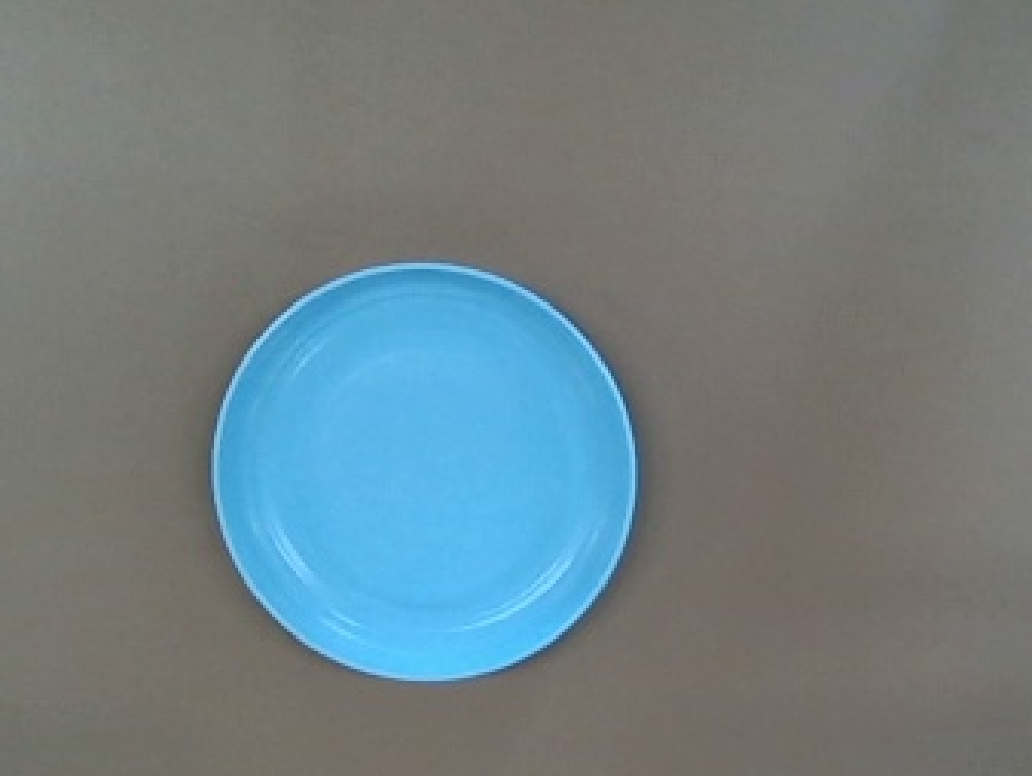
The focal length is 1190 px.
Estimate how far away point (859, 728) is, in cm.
59.9
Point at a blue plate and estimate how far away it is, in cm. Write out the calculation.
Position in the image: (425, 438)
Endpoints: (215, 472), (633, 472)
Apparent span = 633 - 215 = 418 px
Physical span ≈ 19.8 cm
Depth = focal length · physical span / apparent span = 1190 · 19.8 / 418 = 56.4 cm
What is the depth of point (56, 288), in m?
0.559
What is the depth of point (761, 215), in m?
0.549
